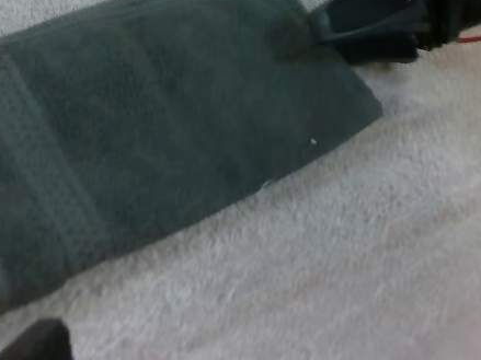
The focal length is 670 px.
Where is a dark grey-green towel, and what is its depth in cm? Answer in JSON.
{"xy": [55, 146], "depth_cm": 33.9}
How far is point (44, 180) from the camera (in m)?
0.329
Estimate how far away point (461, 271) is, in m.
0.430
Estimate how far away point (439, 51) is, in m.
0.521
